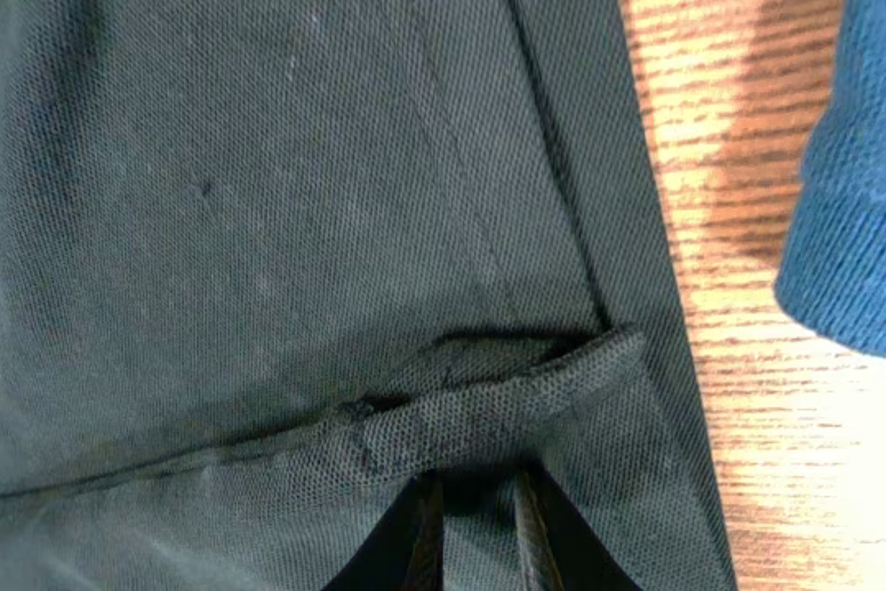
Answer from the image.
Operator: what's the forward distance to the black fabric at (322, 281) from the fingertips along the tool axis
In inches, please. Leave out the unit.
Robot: 1.0
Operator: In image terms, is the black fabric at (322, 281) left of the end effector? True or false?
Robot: True
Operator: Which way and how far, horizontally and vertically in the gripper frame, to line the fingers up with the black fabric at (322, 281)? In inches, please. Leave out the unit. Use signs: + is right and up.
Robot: [-1.3, 1.2]
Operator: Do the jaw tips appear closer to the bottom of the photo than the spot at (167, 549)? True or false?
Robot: False
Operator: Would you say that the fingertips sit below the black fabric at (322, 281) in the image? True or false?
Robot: True
